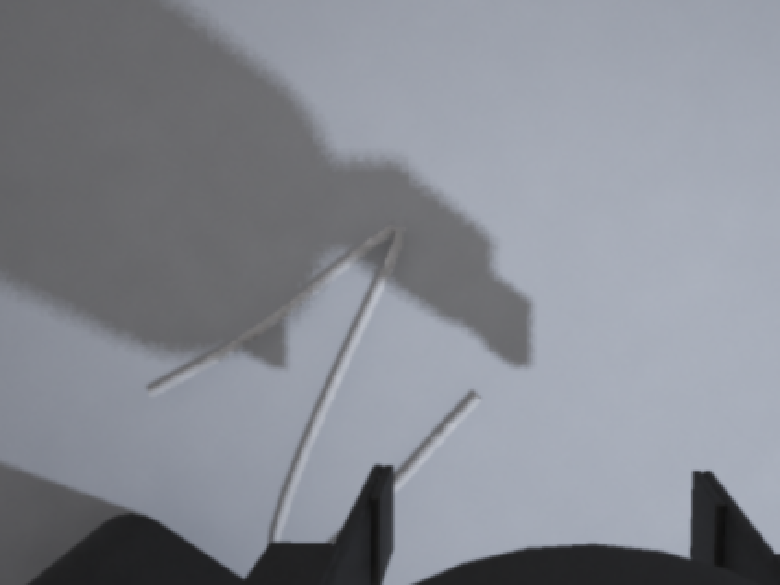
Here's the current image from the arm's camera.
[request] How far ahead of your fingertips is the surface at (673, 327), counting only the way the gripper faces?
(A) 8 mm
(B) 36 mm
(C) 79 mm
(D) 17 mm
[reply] (C)
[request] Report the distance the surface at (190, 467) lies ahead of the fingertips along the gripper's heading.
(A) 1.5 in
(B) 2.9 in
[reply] (B)
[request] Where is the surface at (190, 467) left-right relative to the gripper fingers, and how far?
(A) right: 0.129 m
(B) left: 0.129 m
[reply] (B)
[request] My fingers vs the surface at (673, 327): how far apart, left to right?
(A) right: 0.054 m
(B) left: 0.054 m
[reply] (A)
